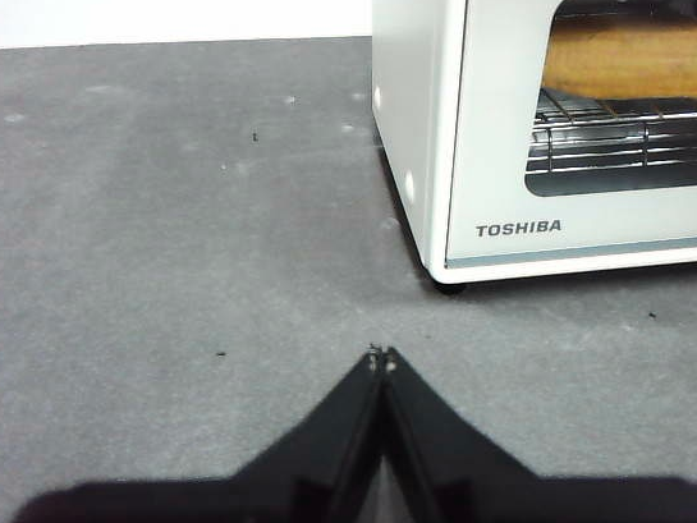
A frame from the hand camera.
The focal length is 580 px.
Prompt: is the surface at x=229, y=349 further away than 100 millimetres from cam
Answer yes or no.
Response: yes

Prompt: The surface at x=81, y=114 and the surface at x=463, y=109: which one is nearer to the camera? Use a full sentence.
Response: In the depth comparison of the surface at x=81, y=114 and the surface at x=463, y=109, the closer one is the surface at x=463, y=109.

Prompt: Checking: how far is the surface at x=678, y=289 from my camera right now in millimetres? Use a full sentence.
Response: From where the picture was taken, the surface at x=678, y=289 is about 303 millimetres away.

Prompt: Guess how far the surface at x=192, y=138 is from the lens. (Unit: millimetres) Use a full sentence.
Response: The range from the camera to the surface at x=192, y=138 is 471 millimetres.

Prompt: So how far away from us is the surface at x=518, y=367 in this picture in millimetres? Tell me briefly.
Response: The surface at x=518, y=367 is at a depth of 265 millimetres.

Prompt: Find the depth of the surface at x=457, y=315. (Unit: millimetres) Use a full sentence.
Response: The surface at x=457, y=315 appears at a camera distance of 294 millimetres.

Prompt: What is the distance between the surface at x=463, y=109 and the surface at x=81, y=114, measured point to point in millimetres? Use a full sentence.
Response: The surface at x=463, y=109 and the surface at x=81, y=114 sit about 406 millimetres from each other.

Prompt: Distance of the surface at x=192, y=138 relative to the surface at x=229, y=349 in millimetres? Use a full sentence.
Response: From the surface at x=229, y=349 to the surface at x=192, y=138 it is 244 millimetres.

